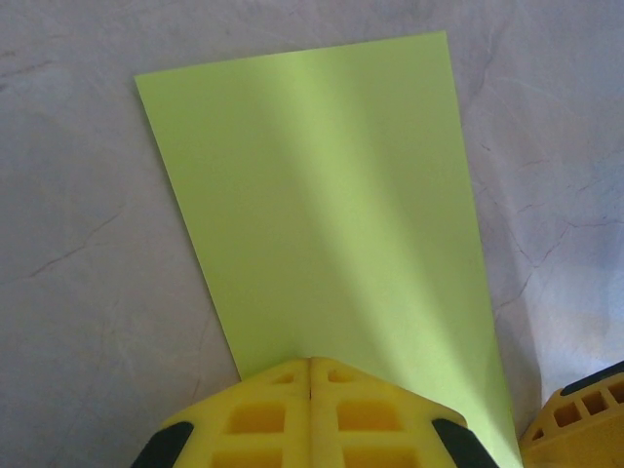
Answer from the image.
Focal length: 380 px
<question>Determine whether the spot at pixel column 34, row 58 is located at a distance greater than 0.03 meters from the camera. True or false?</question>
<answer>true</answer>
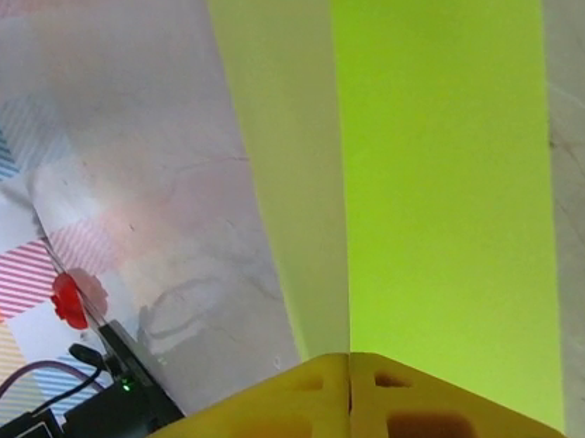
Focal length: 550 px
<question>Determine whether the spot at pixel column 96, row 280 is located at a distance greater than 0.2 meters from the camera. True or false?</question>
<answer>true</answer>
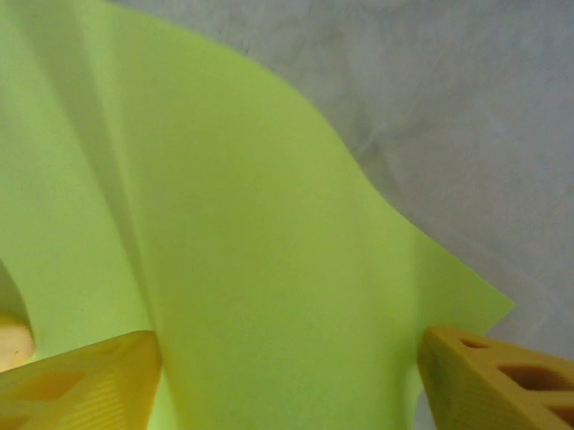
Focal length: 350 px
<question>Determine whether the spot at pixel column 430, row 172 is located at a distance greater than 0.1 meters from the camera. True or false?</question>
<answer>false</answer>
